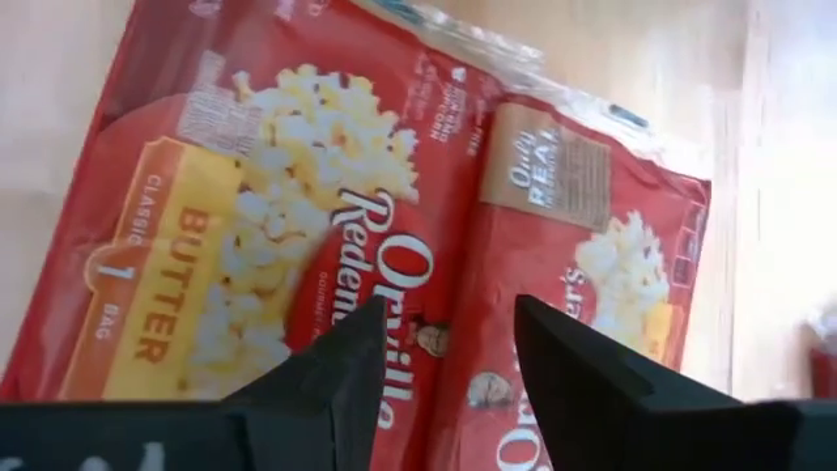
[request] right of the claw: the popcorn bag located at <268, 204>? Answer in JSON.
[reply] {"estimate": false}
